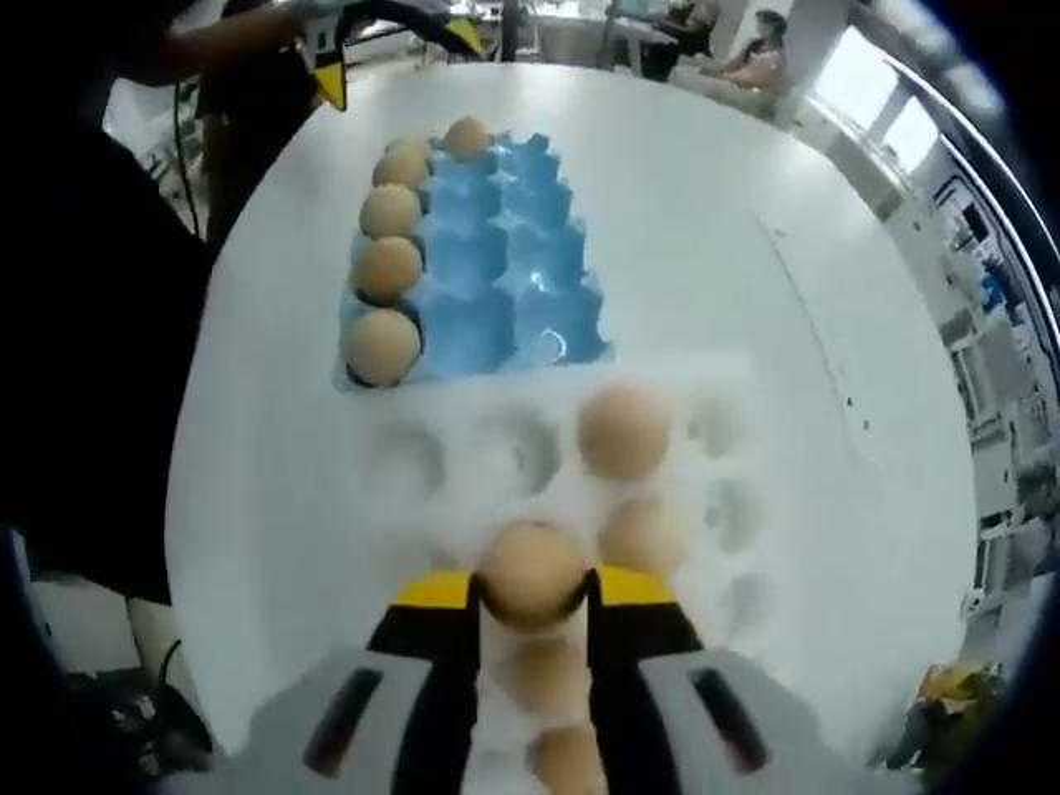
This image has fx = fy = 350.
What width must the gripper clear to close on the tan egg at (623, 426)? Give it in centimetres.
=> 4.0 centimetres
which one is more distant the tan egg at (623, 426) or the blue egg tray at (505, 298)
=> the blue egg tray
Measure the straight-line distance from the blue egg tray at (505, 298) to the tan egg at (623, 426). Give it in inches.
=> 3.5 inches
